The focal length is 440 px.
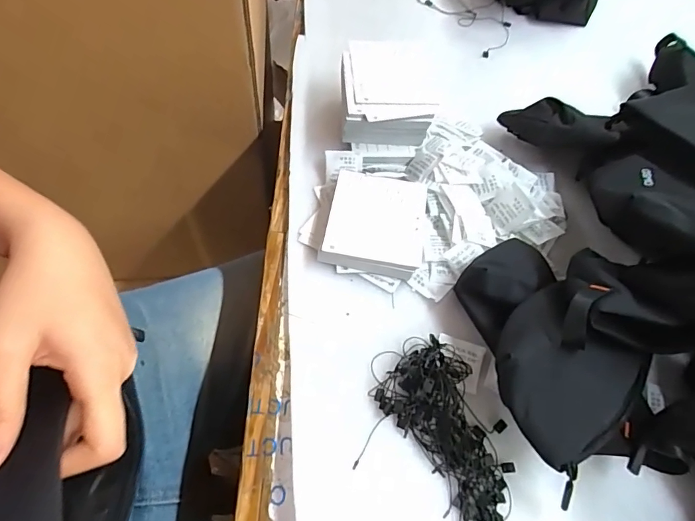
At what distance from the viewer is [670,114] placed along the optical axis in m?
0.450

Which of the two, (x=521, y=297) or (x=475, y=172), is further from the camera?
(x=475, y=172)

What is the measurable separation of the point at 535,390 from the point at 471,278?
0.112 meters

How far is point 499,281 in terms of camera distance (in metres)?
0.376

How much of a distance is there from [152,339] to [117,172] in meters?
0.308

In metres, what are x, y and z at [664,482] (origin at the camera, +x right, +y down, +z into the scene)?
(0.249, 0.175, 0.347)

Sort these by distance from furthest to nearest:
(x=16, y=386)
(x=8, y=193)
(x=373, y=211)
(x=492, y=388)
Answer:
(x=373, y=211), (x=492, y=388), (x=8, y=193), (x=16, y=386)

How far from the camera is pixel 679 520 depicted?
336 mm

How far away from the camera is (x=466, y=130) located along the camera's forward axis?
1.755ft

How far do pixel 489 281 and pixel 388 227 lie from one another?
0.349ft

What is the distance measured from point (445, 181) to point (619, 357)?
229 mm

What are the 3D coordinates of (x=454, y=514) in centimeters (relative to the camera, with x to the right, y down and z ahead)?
(7.7, 18.2, 31.7)

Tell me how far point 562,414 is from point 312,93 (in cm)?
45.3

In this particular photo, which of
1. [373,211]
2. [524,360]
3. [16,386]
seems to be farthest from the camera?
[373,211]

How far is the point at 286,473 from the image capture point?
328 millimetres

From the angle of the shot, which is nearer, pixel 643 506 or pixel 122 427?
pixel 122 427

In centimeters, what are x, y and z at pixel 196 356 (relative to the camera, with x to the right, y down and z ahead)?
(-14.9, 9.5, 43.5)

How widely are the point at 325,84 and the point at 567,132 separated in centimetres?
30.7

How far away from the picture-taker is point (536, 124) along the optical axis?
49.0cm

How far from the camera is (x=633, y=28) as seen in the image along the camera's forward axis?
0.674 meters

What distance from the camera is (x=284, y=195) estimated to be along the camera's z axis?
471mm

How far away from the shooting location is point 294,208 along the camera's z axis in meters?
0.458

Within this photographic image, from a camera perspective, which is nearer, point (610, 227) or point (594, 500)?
point (594, 500)
